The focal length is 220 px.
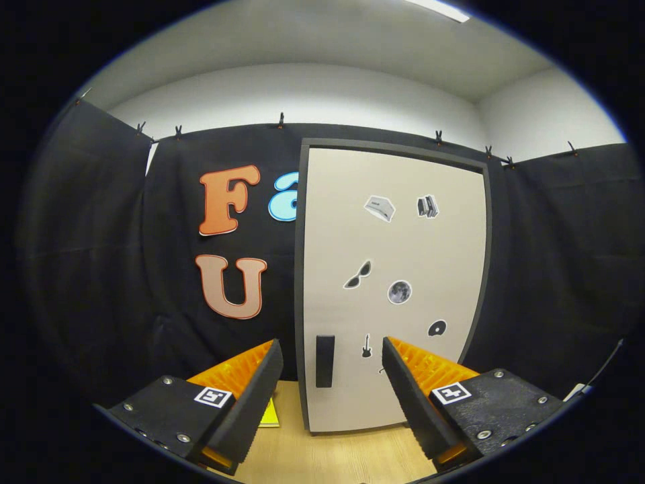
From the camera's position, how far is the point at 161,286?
69.1cm

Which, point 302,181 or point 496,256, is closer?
point 302,181

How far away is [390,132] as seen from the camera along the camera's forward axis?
31.88 inches

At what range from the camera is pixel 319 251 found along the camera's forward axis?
34.2 cm

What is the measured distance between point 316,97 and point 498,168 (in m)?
1.124

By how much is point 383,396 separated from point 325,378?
0.169m

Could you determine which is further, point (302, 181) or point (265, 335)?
point (265, 335)

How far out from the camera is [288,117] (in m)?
1.000

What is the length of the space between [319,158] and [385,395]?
1.887 feet

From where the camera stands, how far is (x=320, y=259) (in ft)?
1.126

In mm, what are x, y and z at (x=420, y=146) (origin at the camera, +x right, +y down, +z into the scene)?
(421, -485, 808)

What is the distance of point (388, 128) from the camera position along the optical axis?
1.054 metres

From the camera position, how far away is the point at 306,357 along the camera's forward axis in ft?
1.170

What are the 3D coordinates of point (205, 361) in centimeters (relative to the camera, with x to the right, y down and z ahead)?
(-53.7, 60.5, 74.3)

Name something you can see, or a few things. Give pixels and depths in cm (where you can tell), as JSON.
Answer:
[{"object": "wooden table", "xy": [327, 457]}, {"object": "cable", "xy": [598, 373]}, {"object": "black vertical handle", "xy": [324, 361], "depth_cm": 34.9}, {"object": "shoe cabinet", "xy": [391, 282]}]

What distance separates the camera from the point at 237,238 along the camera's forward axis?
29.31 inches

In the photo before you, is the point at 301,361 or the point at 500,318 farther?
the point at 500,318

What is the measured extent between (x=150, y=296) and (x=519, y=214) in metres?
1.762
